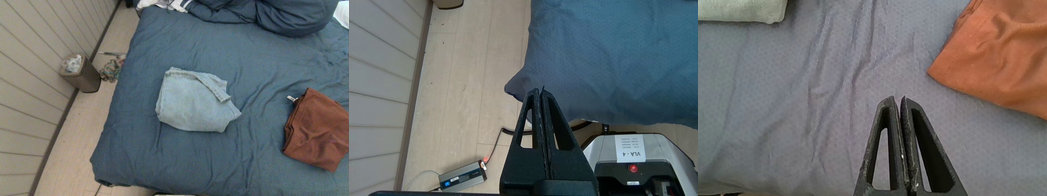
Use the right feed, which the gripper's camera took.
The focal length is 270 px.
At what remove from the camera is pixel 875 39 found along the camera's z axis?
0.331m

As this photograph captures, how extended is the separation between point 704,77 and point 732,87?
0.041 meters

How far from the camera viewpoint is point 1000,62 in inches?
11.19

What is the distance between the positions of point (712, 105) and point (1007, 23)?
1.140 ft

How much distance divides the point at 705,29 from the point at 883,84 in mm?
243

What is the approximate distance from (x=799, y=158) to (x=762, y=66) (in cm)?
12.1

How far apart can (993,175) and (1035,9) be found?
0.176 metres

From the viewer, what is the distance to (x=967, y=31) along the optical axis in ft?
0.975

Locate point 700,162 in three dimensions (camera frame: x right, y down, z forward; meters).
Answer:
(-0.213, 0.079, 0.336)

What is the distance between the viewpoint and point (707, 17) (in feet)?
1.167

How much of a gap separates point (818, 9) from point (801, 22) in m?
0.028

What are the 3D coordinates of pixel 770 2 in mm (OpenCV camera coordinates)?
(-126, -117, 342)

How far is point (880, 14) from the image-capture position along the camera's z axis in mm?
341

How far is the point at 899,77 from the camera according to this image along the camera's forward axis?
31.4 cm

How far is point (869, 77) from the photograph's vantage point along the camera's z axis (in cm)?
31.7

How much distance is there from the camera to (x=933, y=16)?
332 mm

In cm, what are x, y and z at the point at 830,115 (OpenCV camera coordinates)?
(-4.8, 2.0, 31.2)

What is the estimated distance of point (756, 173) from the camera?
32.4 cm
